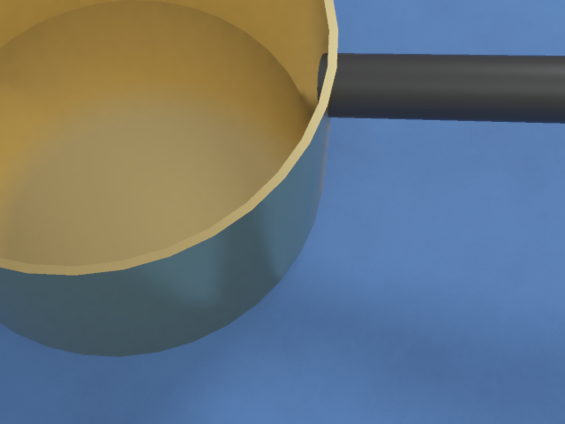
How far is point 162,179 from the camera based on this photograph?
0.449 metres

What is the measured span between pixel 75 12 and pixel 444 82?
197 millimetres

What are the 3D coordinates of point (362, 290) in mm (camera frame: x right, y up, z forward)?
(31, -31, 433)

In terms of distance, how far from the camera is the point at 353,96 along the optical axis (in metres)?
0.363

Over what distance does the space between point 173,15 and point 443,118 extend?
16.5 centimetres

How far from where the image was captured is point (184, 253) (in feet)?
1.117

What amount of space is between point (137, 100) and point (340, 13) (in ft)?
0.322

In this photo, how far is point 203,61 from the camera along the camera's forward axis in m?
0.472

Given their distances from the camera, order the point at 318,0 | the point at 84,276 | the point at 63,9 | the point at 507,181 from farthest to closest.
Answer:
the point at 63,9 → the point at 507,181 → the point at 318,0 → the point at 84,276

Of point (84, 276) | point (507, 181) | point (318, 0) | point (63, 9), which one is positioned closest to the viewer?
point (84, 276)

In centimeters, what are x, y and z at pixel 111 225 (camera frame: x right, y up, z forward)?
(-6.9, -0.5, 44.1)

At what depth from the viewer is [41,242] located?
0.438m

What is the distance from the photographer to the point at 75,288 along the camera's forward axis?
1.139 feet

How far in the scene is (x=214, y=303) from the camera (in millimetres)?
397

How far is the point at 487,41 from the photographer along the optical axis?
0.479 metres

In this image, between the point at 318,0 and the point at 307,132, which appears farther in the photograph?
the point at 318,0

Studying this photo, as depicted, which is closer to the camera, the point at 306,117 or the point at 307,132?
the point at 307,132

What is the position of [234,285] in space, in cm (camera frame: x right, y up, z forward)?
(-1.7, -2.6, 39.3)

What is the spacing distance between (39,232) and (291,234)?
10.7 cm

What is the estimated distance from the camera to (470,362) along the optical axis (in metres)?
0.420

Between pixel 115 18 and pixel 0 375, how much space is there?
16.3 cm

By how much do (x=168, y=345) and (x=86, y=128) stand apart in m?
0.102
